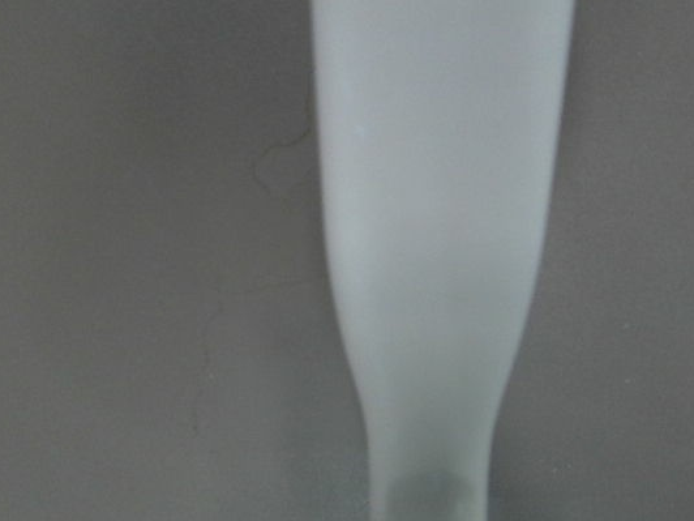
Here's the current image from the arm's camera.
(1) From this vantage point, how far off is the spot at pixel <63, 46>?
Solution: Roughly 187 mm.
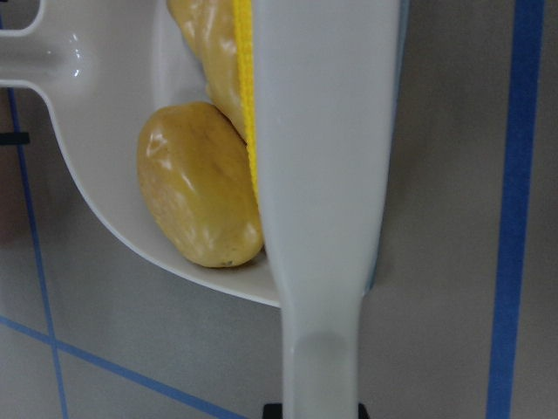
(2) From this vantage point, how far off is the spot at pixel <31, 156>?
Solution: Roughly 357 mm.
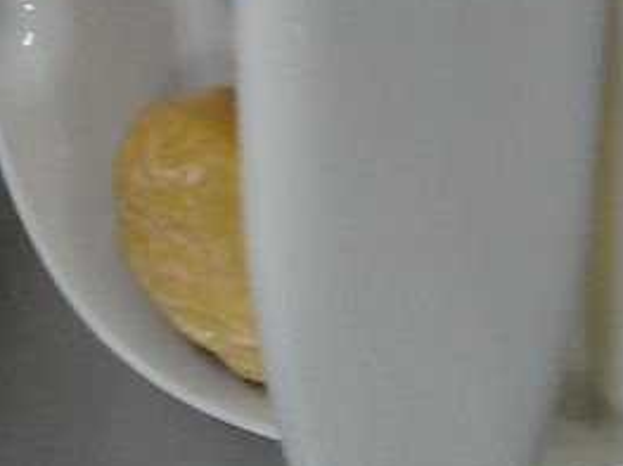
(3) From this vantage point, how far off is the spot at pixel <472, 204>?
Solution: Roughly 96 mm.
